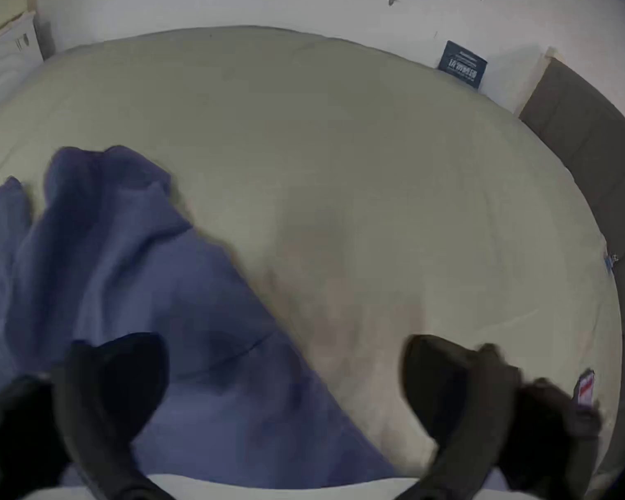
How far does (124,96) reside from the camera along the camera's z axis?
0.215 meters

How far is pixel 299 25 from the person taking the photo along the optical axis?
0.508 metres

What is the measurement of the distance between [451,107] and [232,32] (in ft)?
1.938

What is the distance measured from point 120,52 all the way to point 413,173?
2.392ft

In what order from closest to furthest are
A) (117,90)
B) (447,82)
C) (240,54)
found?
(117,90), (240,54), (447,82)

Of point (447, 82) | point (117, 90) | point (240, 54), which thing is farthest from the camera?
point (447, 82)

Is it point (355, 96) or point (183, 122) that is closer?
point (183, 122)

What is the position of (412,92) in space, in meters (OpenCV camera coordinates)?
(0.188, -0.274, 0.334)

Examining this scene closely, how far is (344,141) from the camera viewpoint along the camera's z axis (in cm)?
25.1

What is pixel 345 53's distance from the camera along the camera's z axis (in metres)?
0.404

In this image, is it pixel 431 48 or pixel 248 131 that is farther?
pixel 431 48

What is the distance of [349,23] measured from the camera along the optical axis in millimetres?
492

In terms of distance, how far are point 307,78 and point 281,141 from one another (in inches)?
5.68

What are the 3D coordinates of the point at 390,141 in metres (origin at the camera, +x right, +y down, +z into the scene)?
(0.098, -0.130, 0.259)

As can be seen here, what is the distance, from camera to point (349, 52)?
0.419m

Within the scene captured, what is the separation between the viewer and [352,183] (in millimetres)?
242

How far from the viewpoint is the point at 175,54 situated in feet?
0.965

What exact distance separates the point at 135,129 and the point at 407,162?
0.338 m

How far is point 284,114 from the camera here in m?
0.247

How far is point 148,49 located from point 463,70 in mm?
969

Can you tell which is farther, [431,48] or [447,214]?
[431,48]

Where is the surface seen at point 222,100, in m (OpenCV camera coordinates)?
(-0.110, -0.187, 0.238)

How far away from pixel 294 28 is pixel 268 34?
0.163 m
